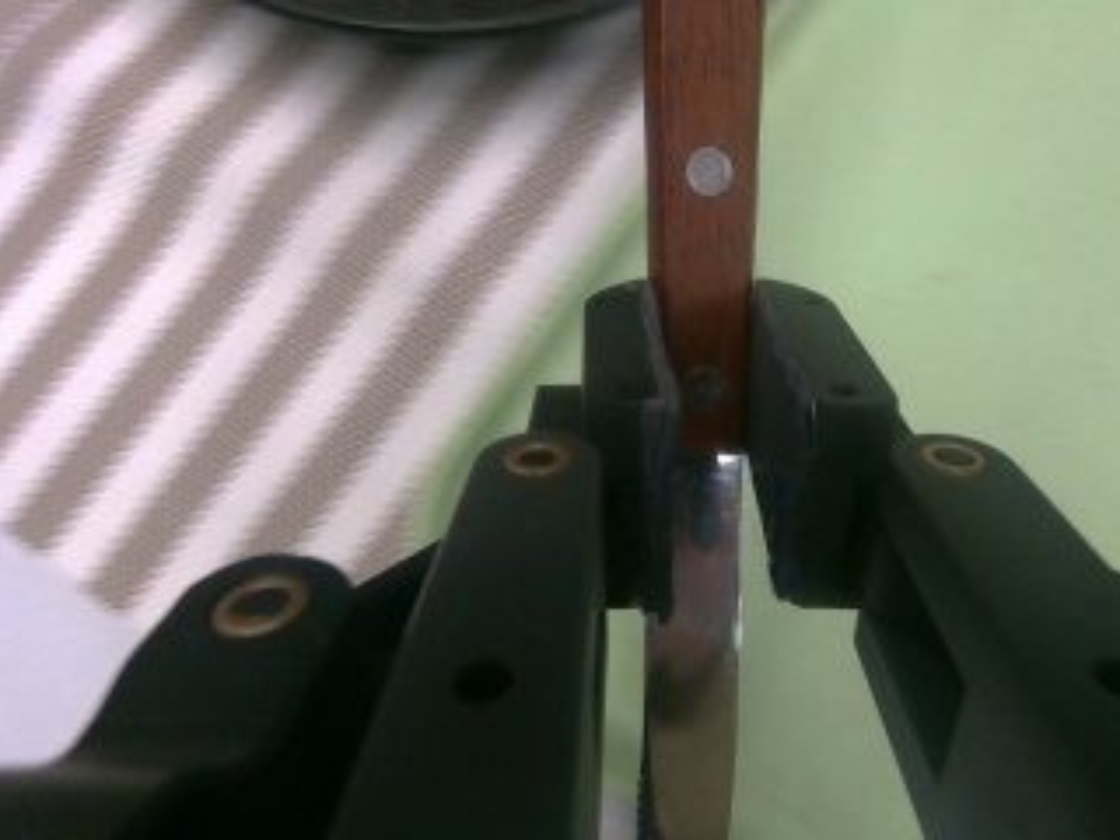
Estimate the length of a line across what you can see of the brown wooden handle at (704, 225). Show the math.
Physical size ~ 1.3 cm
Edge pixels: (652, 225), (754, 225)
Size in pixels = 754 - 652 = 102 px
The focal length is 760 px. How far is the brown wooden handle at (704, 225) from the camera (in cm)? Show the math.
Depth = focal length * physical size / size in pixels = 760 * 1.3 / 102 = 9.7 cm
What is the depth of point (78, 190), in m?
0.17
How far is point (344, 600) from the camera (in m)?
0.06
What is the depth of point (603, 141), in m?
0.17
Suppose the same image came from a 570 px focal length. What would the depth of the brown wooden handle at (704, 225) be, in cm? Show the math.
Depth = focal length * physical size / size in pixels = 570 * 1.3 / 102 = 7.3 cm
